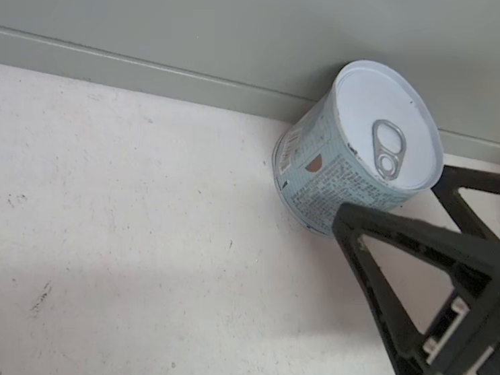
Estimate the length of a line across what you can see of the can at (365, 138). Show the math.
Actual size ≈ 9.4 cm
Endpoints: (277, 189), (425, 105)
Size in pixels = sqrt((425 - 277)^2 + (189 - 105)^2) = 170 px
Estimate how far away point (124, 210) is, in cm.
22.4
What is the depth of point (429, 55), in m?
0.258
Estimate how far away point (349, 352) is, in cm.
25.3
